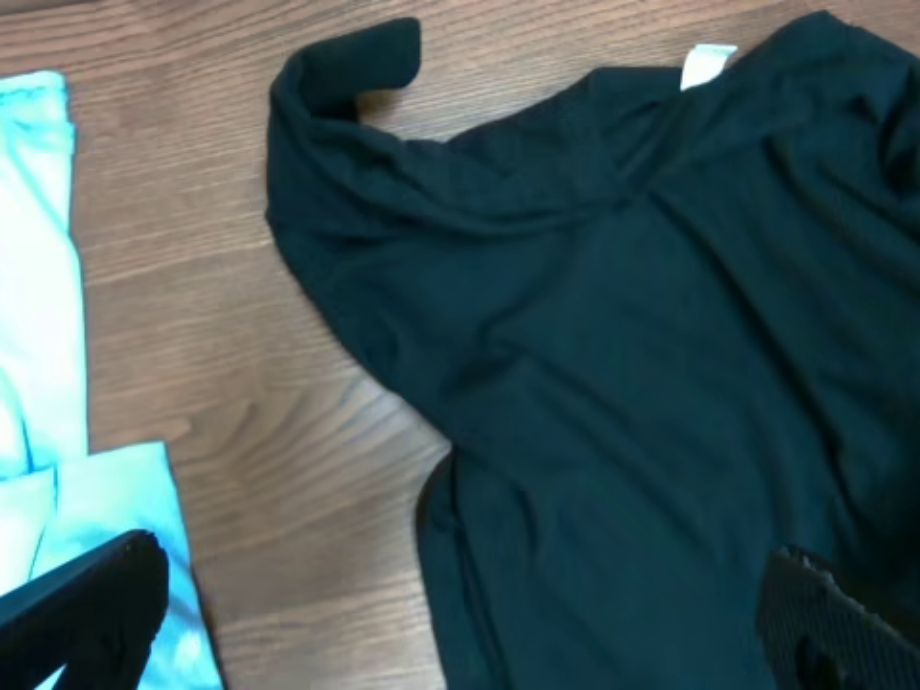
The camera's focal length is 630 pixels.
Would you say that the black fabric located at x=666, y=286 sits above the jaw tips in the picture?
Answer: yes
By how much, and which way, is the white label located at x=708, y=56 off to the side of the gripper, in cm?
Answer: 15.4 centimetres right
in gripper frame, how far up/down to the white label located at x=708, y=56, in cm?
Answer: 6.5 centimetres up
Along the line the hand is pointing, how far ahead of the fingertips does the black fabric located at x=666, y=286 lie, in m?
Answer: 0.300 metres
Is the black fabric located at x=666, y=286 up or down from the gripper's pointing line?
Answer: down
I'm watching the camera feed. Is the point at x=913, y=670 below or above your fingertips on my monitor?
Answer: below
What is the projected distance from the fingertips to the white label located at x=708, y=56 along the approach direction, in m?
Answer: 0.366 metres
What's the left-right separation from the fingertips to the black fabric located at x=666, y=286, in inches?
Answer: 5.0 inches right
